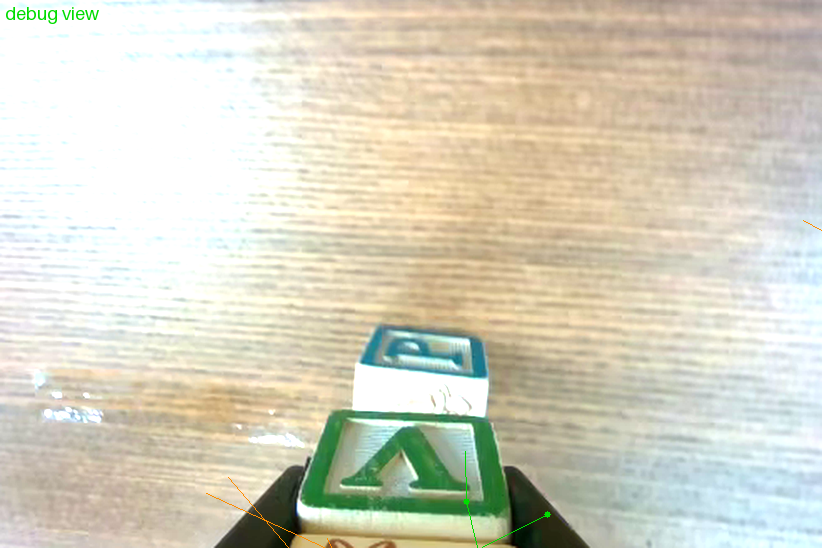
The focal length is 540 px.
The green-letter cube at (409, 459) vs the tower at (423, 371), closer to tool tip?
the green-letter cube
